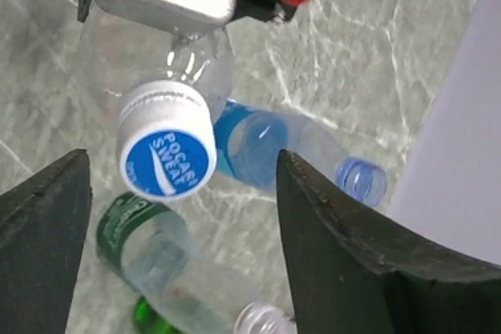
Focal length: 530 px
Suppose the image is rotated 180 degrees. Which of the green label at x=129, y=210 or the blue-and-white cap at x=165, y=131 would end up nearer the bottom edge? Format: JSON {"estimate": "the blue-and-white cap"}
Suppose the green label at x=129, y=210 and the blue-and-white cap at x=165, y=131 were aligned directly in front of the lens, one behind the other. Which would be hidden, the green label at x=129, y=210 or the blue-and-white cap at x=165, y=131? Format: JSON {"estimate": "the green label"}
Suppose the picture is rotated 360 degrees. Which side of the gripper would the green label at x=129, y=210 then be on, left or right? Format: JSON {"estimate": "left"}
